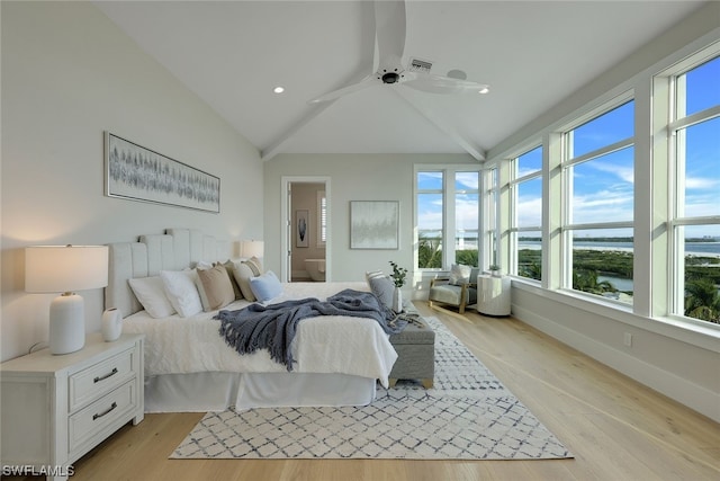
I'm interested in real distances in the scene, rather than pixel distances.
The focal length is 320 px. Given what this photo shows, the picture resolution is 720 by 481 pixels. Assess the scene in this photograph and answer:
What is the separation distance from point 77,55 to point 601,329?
4.93 m

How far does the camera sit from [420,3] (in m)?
2.80

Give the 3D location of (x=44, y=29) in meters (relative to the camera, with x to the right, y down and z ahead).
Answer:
(-1.90, -1.27, 1.93)

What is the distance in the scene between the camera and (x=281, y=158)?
6.21 meters

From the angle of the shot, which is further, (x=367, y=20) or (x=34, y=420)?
(x=367, y=20)

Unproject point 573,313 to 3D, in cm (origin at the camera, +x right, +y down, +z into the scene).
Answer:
(242, 83, 363)

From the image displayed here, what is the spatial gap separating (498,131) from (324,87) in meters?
2.83

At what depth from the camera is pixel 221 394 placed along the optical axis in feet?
7.76

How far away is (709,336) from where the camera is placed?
221 cm

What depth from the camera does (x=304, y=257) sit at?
9070 millimetres

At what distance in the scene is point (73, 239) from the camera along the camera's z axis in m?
2.14

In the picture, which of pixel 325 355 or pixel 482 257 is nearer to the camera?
pixel 325 355

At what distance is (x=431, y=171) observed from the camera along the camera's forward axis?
248 inches

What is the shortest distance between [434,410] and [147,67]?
375 centimetres

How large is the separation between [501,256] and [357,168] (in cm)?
308

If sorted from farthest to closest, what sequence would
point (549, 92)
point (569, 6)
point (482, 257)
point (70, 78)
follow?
point (482, 257) → point (549, 92) → point (569, 6) → point (70, 78)

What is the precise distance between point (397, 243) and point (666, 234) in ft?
13.1

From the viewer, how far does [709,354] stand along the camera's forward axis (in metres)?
2.23

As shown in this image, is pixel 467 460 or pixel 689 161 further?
pixel 689 161

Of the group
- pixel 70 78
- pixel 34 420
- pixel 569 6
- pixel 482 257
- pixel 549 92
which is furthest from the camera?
pixel 482 257

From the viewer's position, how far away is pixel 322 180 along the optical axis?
246 inches

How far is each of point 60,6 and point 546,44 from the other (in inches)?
151

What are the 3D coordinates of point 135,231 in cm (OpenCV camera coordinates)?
(-191, -8, 272)
